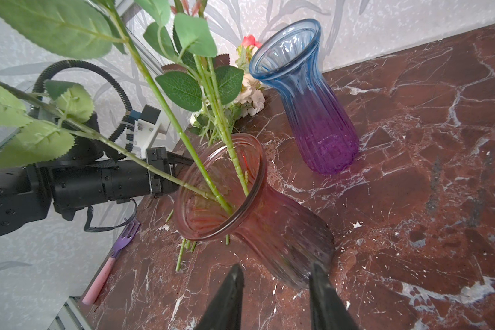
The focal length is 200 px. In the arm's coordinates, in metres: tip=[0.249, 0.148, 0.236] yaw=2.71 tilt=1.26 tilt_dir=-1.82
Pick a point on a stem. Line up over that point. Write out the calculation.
Stem: at (113, 13)
Going straight down, the gripper lands at: (367, 322)
Error right in the image ≈ -0.055 m
Error up in the image ≈ 0.128 m
Image right, in the arm's axes = (cos(yaw), sin(yaw)) = (cos(2.71), sin(2.71)) = (-0.908, 0.418)
Image up, in the arm's axes = (-sin(yaw), cos(yaw)) = (-0.418, -0.908)
Move = error right · image right + error up · image up = -0.055 · (-0.908, 0.418) + 0.128 · (-0.418, -0.908) = (-0.004, -0.139) m
Goal = tip + move = (0.249, 0.148) + (-0.004, -0.139) = (0.245, 0.009) m
Length of the move = √((-0.004)² + (-0.139)²) = 0.139 m
Lined up before moving (within 0.02 m)? 0.139 ≥ 0.02, so no
